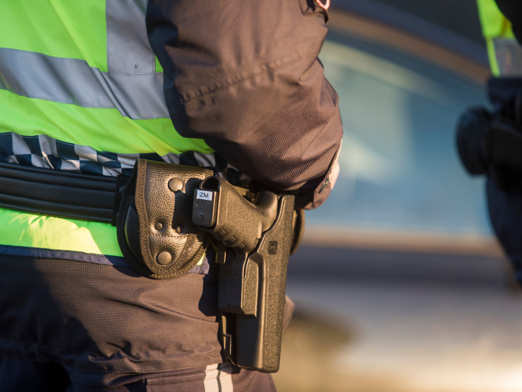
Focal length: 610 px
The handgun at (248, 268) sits 0.676 metres from the camera.
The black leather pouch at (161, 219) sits 0.630 metres from the camera.
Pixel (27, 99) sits 0.673 metres from the camera.
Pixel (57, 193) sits 0.646 metres from the camera.
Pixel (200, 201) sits 0.618 metres from the camera.
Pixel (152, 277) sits 0.637 metres from the camera.
